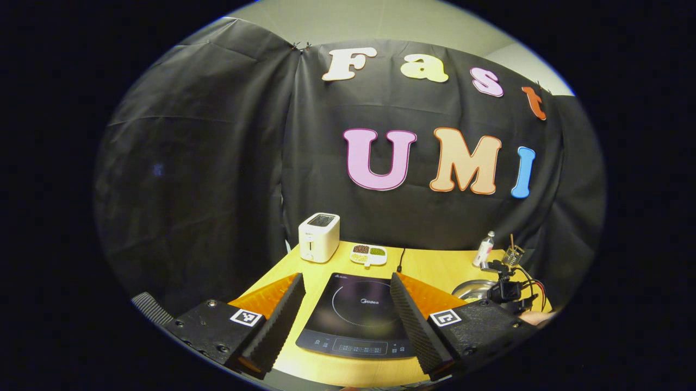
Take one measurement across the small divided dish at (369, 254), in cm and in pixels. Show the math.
Physical size ≈ 16.0 cm
Edges: (350, 253), (387, 258)
Size in pixels = √((387 - 350)² + (258 - 253)²) = 37 px
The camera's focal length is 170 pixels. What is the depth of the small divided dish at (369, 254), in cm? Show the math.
Distance = focal length · physical size / size in pixels = 170 · 16.0 / 37 = 73.5 cm
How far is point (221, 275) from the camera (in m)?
0.53
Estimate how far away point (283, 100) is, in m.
0.72
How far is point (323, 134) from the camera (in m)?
0.77
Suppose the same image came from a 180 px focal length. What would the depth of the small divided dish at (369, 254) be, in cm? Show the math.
Distance = focal length · physical size / size in pixels = 180 · 16.0 / 37 = 77.8 cm
